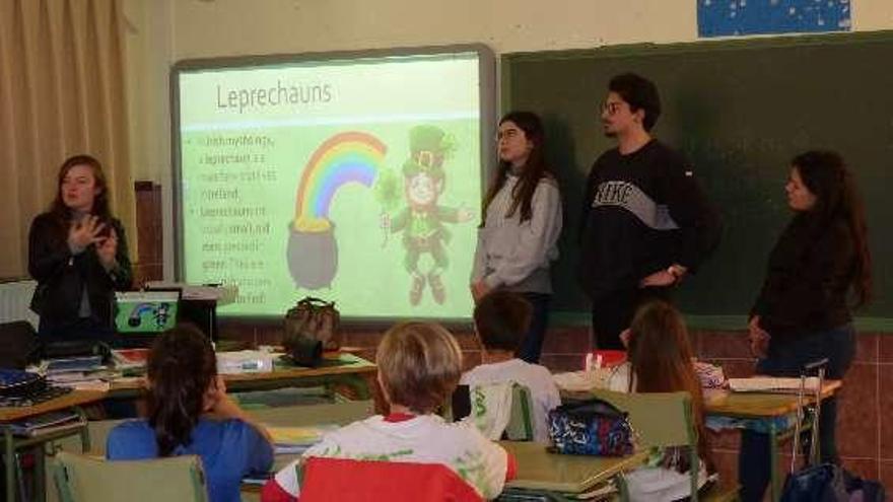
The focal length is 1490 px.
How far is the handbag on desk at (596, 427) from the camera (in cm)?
371.7
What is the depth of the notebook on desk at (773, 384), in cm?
516.0
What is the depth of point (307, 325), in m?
6.109
